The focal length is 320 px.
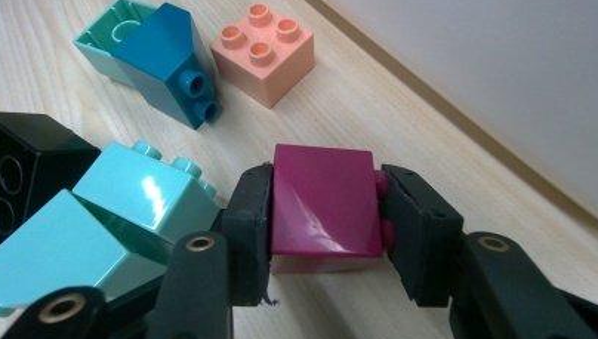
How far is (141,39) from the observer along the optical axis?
11.9 cm

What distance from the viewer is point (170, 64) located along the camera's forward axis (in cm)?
11.2

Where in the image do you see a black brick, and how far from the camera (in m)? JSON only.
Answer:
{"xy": [19, 169], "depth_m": 0.102}

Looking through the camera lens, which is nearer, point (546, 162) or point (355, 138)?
point (546, 162)

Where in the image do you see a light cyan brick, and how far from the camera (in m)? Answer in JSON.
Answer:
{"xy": [93, 222], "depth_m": 0.088}

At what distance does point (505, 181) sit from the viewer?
0.118 meters

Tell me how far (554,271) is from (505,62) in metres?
0.069

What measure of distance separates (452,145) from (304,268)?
7.5cm

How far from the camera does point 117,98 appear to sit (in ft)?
0.485

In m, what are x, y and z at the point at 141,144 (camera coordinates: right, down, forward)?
(-0.050, -0.008, 0.102)

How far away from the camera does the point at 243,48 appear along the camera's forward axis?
0.130 m

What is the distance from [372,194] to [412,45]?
0.065 meters

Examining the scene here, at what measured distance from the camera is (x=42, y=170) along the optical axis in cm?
9.6

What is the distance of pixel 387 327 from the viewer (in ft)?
0.327

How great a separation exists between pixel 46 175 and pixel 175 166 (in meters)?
0.040

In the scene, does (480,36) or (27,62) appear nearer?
(480,36)

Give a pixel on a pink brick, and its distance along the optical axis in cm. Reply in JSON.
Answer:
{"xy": [262, 54], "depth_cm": 12.8}

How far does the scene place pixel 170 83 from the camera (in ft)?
0.370

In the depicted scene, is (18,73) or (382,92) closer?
(382,92)

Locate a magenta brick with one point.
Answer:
[323,194]

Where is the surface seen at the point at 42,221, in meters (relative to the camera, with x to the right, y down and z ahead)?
(-0.072, 0.014, 0.089)

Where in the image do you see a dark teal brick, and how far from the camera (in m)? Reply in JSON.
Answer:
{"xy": [166, 61], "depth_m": 0.113}
